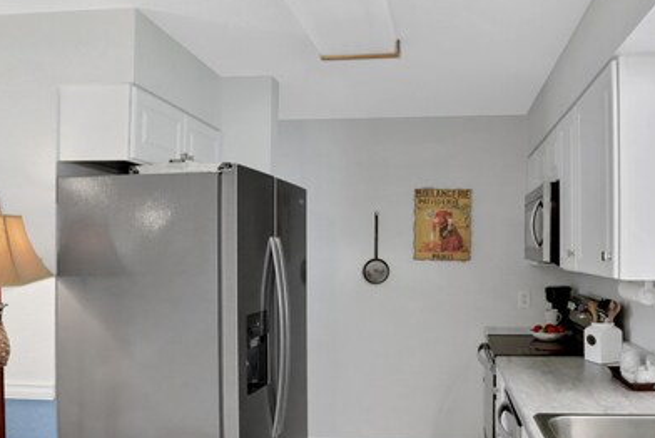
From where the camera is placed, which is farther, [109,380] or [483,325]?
[483,325]

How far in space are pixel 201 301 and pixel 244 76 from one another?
1642 millimetres

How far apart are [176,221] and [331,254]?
6.38ft

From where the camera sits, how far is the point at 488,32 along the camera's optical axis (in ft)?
7.68

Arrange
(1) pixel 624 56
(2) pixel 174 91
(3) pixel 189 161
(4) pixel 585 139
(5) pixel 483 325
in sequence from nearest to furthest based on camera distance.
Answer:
(1) pixel 624 56 < (4) pixel 585 139 < (3) pixel 189 161 < (2) pixel 174 91 < (5) pixel 483 325

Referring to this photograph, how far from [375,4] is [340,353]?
263cm

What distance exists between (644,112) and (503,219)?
2105mm

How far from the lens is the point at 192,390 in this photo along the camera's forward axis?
2.03 m

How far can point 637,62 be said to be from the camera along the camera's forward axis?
1.60m

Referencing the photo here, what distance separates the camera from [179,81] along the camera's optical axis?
2.79 m

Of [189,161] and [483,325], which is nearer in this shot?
[189,161]

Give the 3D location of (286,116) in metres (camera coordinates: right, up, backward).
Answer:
(-0.28, 0.78, -3.98)

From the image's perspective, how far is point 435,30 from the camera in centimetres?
237

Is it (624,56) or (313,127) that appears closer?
(624,56)

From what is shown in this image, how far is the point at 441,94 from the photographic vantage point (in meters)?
3.29

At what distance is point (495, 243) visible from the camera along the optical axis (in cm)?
364

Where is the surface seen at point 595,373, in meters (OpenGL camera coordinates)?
(1.22, -0.70, -2.06)

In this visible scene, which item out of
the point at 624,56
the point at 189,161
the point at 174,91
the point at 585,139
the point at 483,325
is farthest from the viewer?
the point at 483,325

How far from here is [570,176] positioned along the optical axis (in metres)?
2.19

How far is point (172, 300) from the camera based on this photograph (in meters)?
2.08

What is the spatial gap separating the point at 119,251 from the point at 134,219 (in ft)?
0.47

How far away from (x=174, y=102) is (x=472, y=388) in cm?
276

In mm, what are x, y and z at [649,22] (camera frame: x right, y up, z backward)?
(966, 592, -1400)
